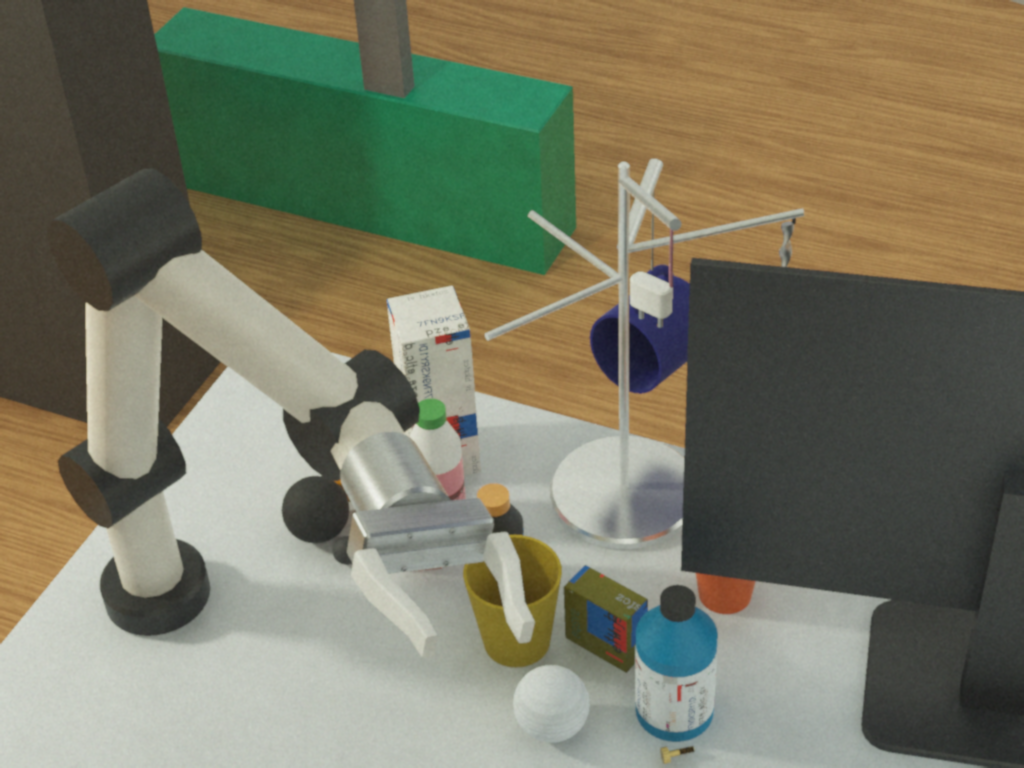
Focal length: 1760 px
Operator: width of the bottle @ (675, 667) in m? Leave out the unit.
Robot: 0.07
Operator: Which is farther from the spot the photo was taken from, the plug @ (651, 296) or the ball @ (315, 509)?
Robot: ball
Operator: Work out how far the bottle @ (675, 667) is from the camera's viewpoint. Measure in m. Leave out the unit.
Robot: 1.47
